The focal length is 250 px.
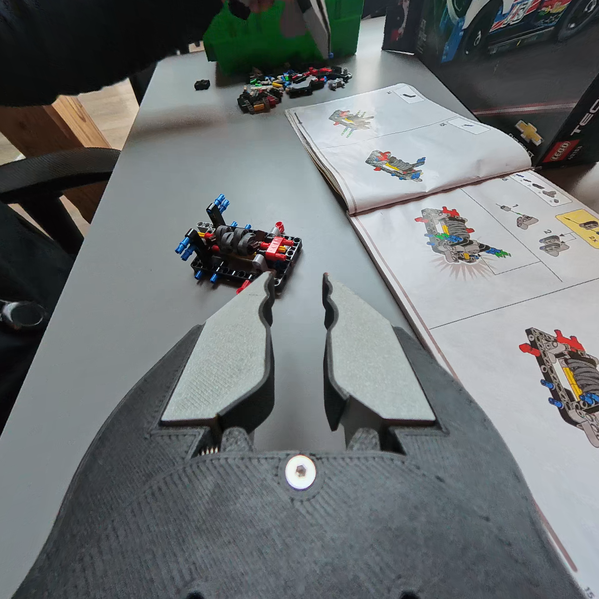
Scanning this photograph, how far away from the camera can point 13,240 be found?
272mm

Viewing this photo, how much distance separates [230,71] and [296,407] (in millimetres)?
617

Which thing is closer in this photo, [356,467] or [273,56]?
[356,467]

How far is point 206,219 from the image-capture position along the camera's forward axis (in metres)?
0.268

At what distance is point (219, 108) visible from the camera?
16.53 inches

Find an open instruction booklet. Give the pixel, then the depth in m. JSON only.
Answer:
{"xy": [454, 194], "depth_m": 0.244}

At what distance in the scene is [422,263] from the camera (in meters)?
0.204

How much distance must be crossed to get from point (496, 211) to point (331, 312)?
0.721 feet

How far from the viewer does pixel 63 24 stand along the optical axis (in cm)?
30.5

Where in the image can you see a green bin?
[279,35]

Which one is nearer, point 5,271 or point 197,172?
point 5,271

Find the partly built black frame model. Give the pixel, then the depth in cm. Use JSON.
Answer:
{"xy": [241, 249], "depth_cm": 20.3}

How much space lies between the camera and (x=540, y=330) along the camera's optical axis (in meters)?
0.166

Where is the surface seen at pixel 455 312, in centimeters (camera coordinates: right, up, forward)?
(11.1, -0.9, 17.9)

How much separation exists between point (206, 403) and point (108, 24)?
50.0 cm

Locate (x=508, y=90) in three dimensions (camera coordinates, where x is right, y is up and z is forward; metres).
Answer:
(0.228, 0.229, 0.275)

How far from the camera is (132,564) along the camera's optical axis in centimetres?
3.9

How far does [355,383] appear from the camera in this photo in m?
0.073

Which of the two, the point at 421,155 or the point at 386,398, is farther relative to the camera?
the point at 421,155

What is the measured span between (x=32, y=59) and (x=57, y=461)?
1.537ft
